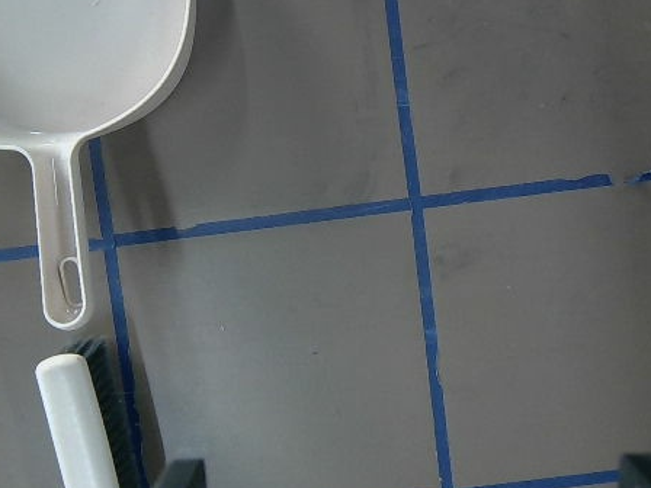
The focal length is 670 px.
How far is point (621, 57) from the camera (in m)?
0.517
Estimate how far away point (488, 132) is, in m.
0.522
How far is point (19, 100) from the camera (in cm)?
52.2
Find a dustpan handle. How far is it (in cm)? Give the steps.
Position in the image: (57, 177)
Edges: (38, 239), (86, 235)
Apparent size = sqrt((86 - 38)**2 + (239 - 235)**2) = 48 px
True size ~ 3.2 cm
Depth = focal length * true size / apparent size = 670 * 3.2 / 48 = 44.7 cm
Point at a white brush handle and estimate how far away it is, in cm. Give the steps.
Position in the image: (67, 391)
Edges: (56, 457), (107, 444)
Apparent size = sqrt((107 - 56)**2 + (457 - 444)**2) = 53 px
True size ~ 3.9 cm
Depth = focal length * true size / apparent size = 670 * 3.9 / 53 = 49.3 cm
